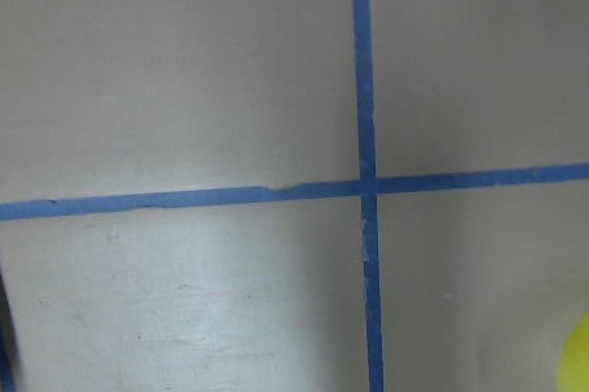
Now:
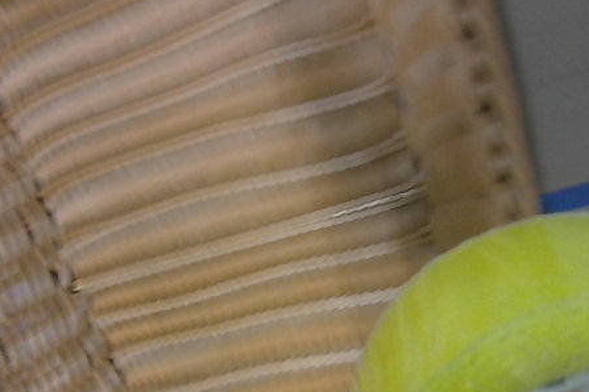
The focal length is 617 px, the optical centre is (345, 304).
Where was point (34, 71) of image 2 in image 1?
out of view
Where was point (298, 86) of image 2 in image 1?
out of view
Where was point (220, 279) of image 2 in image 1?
out of view
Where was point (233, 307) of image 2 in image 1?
out of view
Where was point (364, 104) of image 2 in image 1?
out of view
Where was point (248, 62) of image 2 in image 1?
out of view
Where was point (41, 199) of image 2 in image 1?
out of view
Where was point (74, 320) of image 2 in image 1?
out of view
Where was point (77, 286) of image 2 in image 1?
out of view
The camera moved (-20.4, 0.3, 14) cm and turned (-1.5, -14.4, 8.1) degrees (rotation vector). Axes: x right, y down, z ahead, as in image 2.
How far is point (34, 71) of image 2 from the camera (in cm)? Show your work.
Same point in image 1: out of view, so can't triangulate
Depth by eye ~ 26.7 cm
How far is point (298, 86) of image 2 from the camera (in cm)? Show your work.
Same point in image 1: out of view, so can't triangulate
Depth by eye ~ 24.6 cm
